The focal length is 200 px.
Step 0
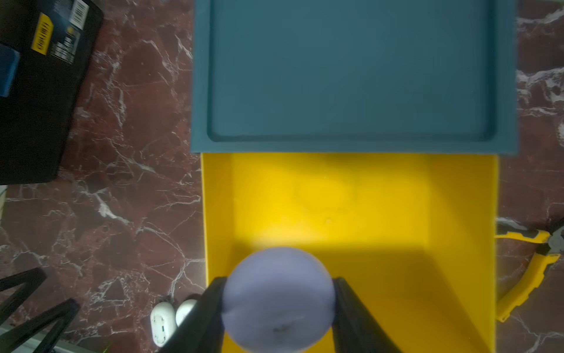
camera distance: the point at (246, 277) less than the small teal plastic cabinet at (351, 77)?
Yes
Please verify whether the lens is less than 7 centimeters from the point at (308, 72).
No
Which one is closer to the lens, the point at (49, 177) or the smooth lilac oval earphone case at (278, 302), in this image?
The smooth lilac oval earphone case at (278, 302)
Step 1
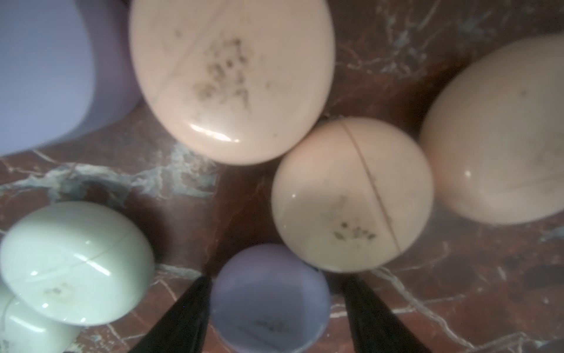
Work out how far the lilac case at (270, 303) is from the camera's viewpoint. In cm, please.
Approximately 7.4 centimeters
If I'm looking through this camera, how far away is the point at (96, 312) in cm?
Approximately 7.4 centimeters
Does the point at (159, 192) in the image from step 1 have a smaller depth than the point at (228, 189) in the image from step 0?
Yes
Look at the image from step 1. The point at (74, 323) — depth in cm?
Approximately 7.7 centimeters
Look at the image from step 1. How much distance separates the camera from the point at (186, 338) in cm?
Approximately 7.4 centimeters
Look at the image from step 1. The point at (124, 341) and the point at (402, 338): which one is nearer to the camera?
The point at (402, 338)
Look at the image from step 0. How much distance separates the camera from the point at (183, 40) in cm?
Approximately 36.7 centimeters
